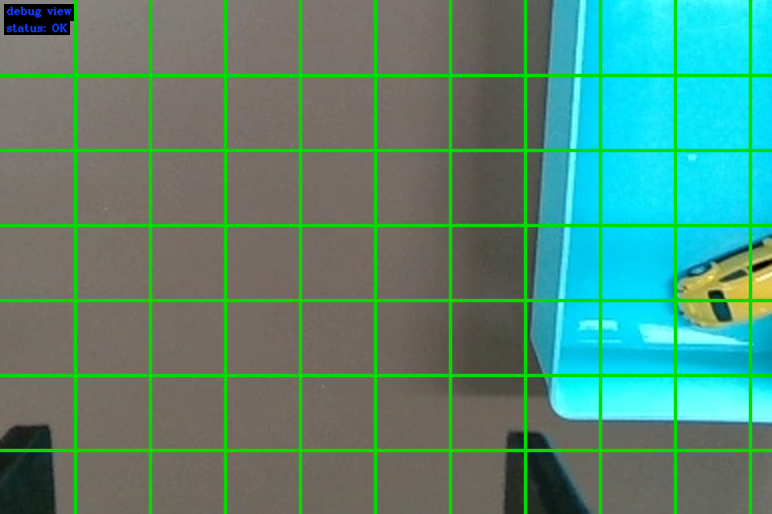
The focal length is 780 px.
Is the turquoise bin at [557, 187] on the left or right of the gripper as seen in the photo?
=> right
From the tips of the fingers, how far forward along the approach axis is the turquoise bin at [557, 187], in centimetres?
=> around 34.8 centimetres
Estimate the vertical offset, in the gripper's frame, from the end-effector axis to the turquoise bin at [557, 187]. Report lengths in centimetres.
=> 0.6 centimetres up
